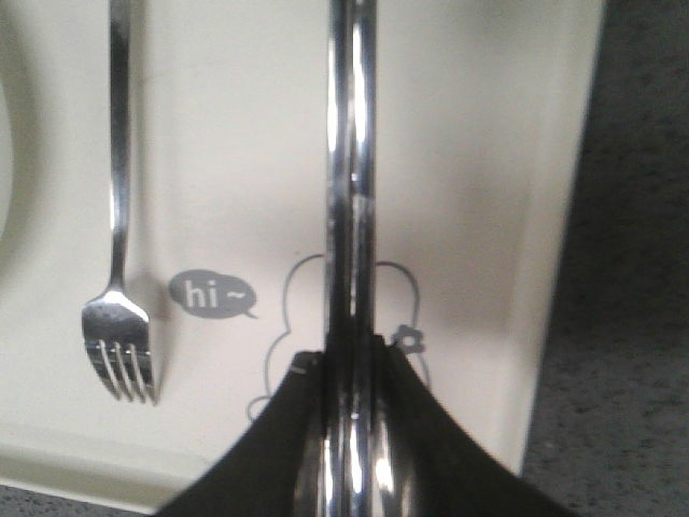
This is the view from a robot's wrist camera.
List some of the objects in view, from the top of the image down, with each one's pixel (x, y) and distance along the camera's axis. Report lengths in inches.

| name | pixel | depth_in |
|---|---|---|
| white tray | [481, 105] | 6.6 |
| silver fork | [115, 330] | 7.2 |

